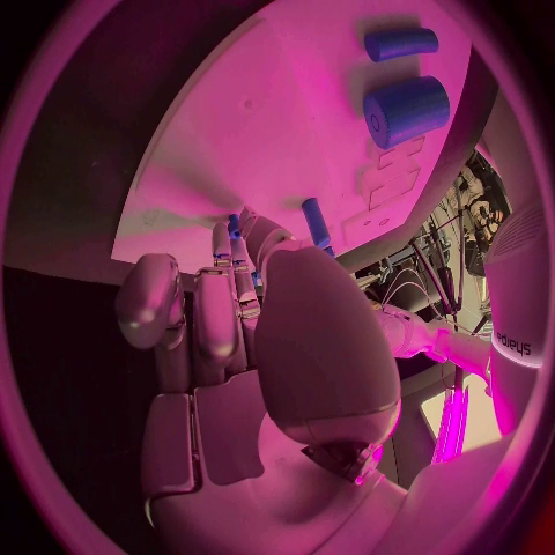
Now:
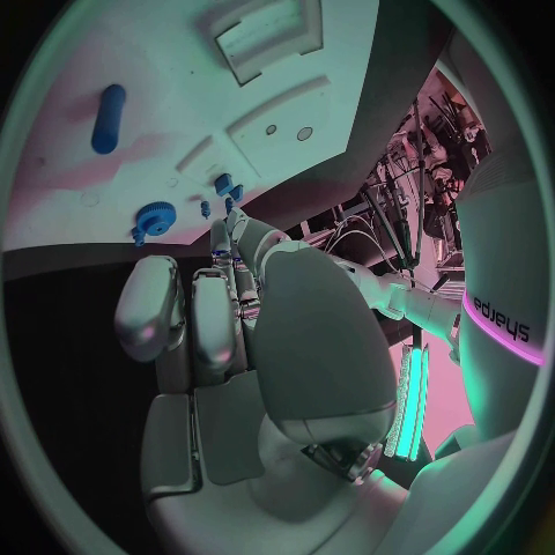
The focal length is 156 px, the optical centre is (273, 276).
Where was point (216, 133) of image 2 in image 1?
[336, 223]
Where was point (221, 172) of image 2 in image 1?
[327, 245]
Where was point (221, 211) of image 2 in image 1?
hidden
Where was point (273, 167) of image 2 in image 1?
[357, 240]
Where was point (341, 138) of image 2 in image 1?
[403, 216]
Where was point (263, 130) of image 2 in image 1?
[362, 222]
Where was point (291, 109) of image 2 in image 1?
[381, 210]
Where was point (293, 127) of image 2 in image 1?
[378, 219]
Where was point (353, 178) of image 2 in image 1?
[404, 236]
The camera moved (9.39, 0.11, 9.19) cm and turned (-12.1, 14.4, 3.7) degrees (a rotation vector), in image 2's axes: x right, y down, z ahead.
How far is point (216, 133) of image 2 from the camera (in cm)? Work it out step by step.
Same point in image 1: (336, 223)
Lens distortion: too large to triangulate
Depth by eye ≈ 12.8 cm
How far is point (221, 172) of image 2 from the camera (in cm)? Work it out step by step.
Same point in image 1: (327, 245)
Lens distortion: too large to triangulate
Depth by eye ≈ 18.1 cm
